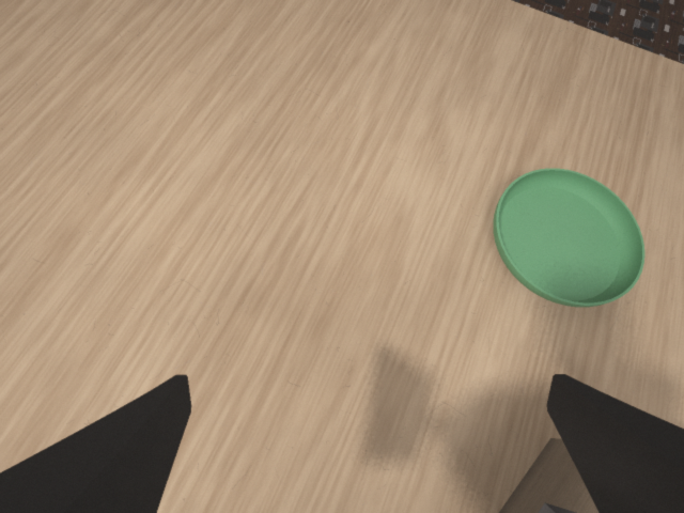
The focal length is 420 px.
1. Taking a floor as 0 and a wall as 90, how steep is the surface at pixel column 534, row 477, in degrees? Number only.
90
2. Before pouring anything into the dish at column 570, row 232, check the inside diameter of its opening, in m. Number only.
0.10
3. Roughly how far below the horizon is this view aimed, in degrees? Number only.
67
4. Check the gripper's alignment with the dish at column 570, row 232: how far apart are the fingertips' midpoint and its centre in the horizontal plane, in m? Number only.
0.19
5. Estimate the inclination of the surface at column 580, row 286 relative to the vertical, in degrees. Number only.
90
